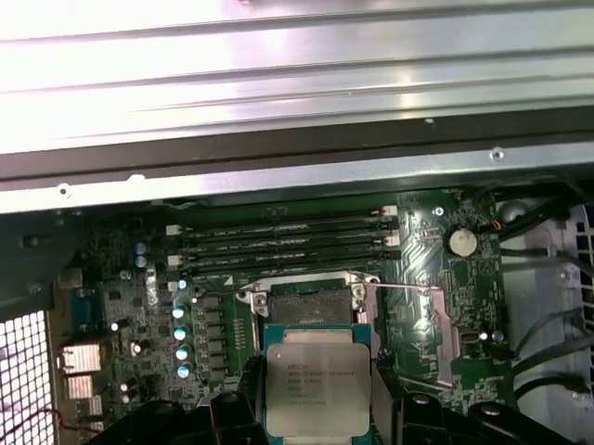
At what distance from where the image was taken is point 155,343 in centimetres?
26.1

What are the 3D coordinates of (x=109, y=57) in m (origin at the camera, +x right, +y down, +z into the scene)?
(-0.144, -0.133, 0.283)

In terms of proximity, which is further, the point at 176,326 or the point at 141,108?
the point at 141,108

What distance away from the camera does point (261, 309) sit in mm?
260

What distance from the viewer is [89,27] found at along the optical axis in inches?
11.09

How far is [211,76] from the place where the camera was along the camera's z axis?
0.951 feet

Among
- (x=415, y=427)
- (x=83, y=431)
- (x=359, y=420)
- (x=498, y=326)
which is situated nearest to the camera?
(x=415, y=427)

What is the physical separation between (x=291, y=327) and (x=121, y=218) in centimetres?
17.0

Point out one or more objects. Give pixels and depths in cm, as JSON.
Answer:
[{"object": "socket", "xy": [312, 301], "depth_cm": 26.2}, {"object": "cpu", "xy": [316, 388], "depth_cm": 15.1}]

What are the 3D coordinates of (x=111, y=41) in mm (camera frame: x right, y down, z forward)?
(-143, -145, 284)

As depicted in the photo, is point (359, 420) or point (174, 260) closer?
point (359, 420)

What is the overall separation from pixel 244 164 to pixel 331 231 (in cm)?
15.6

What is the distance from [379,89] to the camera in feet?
0.968

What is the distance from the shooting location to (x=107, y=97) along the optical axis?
28.3 centimetres

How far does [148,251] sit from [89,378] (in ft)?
0.291

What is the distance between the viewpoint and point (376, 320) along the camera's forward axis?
26.5 cm

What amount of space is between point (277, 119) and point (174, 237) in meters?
0.123

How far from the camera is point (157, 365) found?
26.1cm
